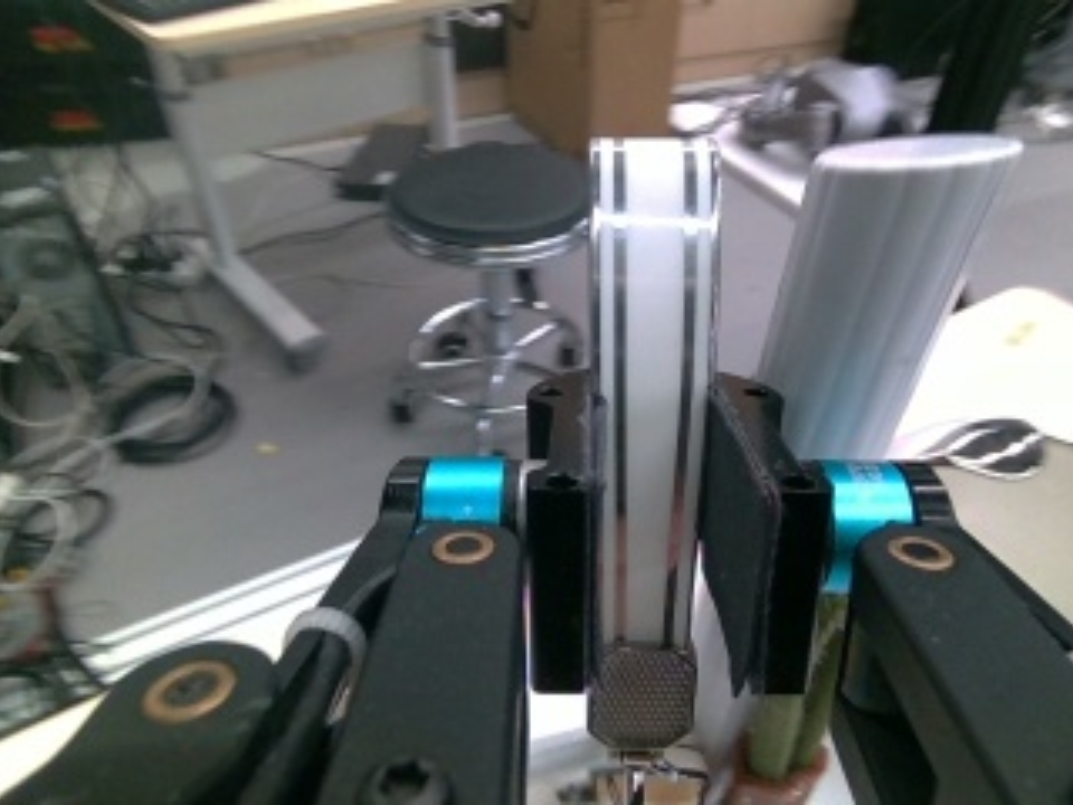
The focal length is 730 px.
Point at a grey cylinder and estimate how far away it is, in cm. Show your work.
Location: (876, 283)
Edges: (791, 247), (948, 316)
Span in the image = sqrt((948 - 791)^2 + (316 - 247)^2) = 171 px
Physical span: about 2.0 cm
Distance = focal length * physical span / span in the image = 730 * 2.0 / 171 = 8.5 cm
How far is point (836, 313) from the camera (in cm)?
8.5
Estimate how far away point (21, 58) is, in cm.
200.3
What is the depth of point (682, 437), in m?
0.084
